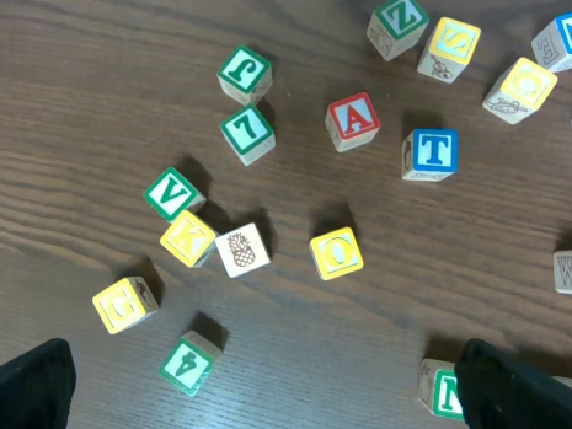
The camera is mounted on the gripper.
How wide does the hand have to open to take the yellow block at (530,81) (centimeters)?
2.9 cm

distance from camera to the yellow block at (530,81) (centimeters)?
27.7 cm

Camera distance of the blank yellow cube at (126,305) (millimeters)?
280 mm

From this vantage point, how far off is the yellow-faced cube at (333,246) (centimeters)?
27.4 cm

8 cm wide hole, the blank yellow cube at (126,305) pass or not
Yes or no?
Yes

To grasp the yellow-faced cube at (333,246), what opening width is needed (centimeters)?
3.0 cm

